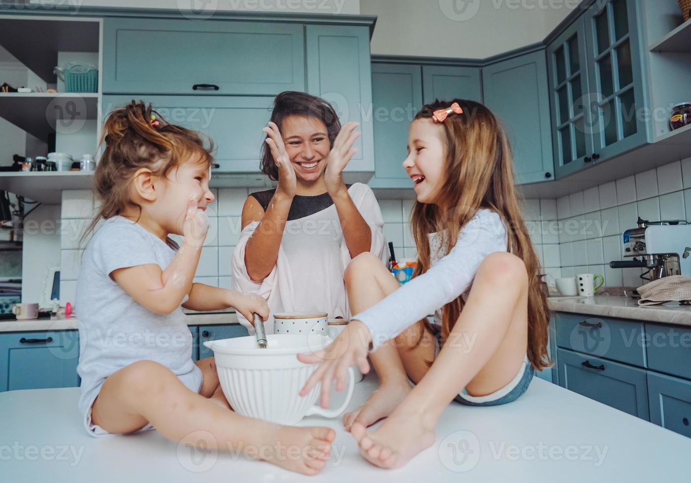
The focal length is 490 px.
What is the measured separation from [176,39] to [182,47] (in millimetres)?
41

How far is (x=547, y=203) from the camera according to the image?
2.90 m

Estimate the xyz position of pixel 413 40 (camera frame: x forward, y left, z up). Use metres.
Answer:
(2.93, -0.41, 1.20)

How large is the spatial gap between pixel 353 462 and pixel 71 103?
7.30ft

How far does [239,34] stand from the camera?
7.14ft

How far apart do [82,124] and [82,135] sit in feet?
0.16

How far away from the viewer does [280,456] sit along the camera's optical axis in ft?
1.67

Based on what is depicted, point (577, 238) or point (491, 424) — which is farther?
point (577, 238)

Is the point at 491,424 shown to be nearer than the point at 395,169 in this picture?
Yes

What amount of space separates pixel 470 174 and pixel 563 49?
182cm

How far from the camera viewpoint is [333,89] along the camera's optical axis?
2203 mm

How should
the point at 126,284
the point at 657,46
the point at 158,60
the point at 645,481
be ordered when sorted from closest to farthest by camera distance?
1. the point at 645,481
2. the point at 126,284
3. the point at 657,46
4. the point at 158,60

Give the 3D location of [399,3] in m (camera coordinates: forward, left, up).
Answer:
(2.95, -0.33, 1.42)

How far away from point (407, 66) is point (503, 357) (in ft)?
6.92

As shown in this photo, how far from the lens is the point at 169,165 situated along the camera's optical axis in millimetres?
824

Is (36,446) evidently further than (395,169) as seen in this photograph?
No

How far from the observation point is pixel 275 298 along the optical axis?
135 centimetres

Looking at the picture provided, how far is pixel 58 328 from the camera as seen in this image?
1.84 m

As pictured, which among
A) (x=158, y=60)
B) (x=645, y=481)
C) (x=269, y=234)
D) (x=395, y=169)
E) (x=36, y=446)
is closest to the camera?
(x=645, y=481)

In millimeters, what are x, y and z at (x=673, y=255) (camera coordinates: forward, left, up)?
(1792, -1191, -49)

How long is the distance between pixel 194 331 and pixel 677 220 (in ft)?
6.35

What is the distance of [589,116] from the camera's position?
2.14 metres

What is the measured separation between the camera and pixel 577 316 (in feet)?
6.15
